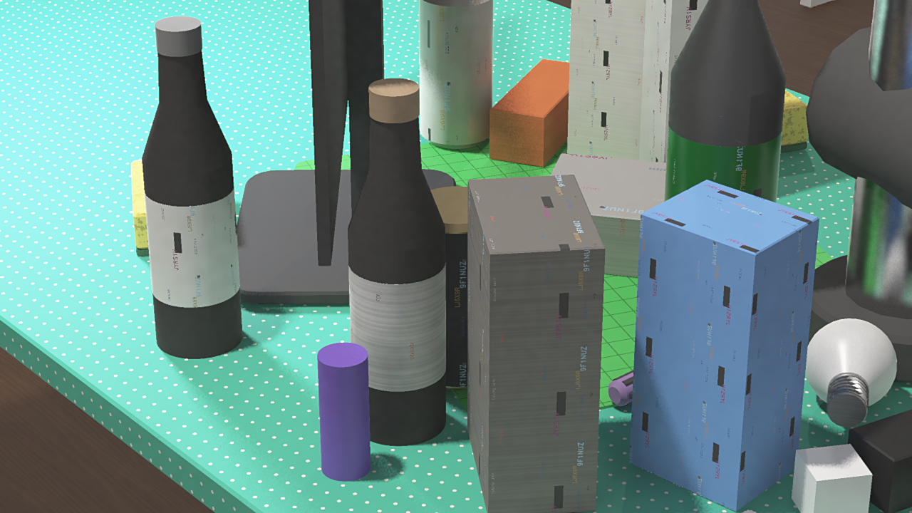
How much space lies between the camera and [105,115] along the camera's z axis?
1.706 metres

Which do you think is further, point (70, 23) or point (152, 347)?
point (70, 23)

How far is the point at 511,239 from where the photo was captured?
3.531 feet

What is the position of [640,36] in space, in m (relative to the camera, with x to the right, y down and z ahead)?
(0.148, -0.175, 1.532)

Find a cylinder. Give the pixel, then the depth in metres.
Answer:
(344, 411), 1.154 metres

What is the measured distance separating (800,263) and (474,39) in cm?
54.2

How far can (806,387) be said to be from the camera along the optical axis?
4.191ft

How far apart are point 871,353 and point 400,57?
0.739 metres

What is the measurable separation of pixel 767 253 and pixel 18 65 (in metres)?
0.962

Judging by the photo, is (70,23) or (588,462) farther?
(70,23)

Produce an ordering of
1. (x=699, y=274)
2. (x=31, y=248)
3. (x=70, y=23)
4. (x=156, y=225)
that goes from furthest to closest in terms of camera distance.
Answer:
(x=70, y=23) > (x=31, y=248) > (x=156, y=225) > (x=699, y=274)

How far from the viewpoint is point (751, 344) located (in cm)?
109.6

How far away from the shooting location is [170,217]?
4.154 feet

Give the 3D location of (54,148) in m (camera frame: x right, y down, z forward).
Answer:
(-0.343, -0.092, 1.640)

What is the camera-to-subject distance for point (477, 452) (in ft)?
3.859

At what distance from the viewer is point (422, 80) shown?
1.619m

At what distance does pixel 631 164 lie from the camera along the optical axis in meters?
1.482

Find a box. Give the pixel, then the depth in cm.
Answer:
[534,343], 109.0 cm

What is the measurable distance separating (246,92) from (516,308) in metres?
0.737
